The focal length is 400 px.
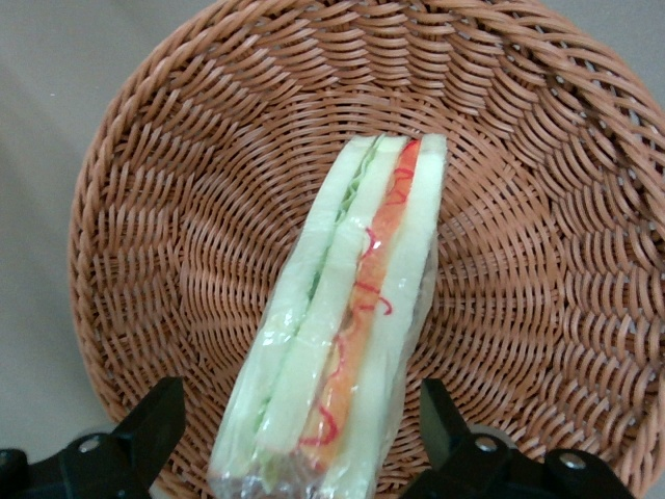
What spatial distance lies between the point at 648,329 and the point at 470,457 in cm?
11.6

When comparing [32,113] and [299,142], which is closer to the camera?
[299,142]

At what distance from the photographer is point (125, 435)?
0.369 feet

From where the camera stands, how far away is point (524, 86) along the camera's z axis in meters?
0.16

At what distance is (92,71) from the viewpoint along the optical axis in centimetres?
25.0

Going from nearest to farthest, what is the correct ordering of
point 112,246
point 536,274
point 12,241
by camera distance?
1. point 536,274
2. point 112,246
3. point 12,241

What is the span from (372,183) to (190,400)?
175 mm

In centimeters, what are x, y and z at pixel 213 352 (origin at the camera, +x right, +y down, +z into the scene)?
(-7.6, 6.1, 25.0)

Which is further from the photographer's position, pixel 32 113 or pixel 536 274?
pixel 32 113

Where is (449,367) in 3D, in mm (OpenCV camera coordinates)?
(63, 62, 221)

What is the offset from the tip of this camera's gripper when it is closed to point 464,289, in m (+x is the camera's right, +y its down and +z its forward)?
(0.079, -0.034, 0.045)

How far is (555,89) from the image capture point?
0.505ft

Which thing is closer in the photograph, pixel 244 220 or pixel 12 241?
pixel 244 220

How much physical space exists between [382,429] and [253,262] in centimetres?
13.5

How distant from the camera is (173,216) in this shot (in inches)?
9.33

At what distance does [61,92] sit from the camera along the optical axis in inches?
10.16

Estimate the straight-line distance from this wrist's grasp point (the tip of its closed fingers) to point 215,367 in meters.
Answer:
0.11

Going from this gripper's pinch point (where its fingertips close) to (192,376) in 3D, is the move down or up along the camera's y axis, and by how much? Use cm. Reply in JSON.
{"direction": "down", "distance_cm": 2.3}

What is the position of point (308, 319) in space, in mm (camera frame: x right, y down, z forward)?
(-9, 22, 135)

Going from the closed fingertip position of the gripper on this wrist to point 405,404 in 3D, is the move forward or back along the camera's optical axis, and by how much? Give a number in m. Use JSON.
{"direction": "forward", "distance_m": 0.065}

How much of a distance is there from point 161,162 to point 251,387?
143 millimetres

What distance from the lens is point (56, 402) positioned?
30.8 cm

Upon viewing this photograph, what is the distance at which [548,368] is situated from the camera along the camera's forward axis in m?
0.20

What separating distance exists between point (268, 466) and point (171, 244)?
0.16 m

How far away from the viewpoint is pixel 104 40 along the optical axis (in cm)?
24.5

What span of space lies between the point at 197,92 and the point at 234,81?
0.059 ft

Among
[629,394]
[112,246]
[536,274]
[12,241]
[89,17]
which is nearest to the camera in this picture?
[629,394]
